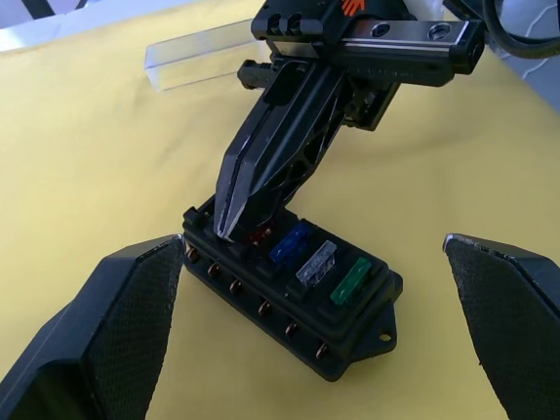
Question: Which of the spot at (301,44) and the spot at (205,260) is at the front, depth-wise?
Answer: The spot at (301,44).

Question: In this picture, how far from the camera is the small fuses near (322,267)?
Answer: Around 14.7 centimetres.

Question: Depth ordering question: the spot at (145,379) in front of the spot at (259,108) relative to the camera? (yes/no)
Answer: Yes.

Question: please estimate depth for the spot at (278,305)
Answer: Around 14.9 centimetres.

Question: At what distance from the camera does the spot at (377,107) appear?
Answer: Around 16.2 centimetres.

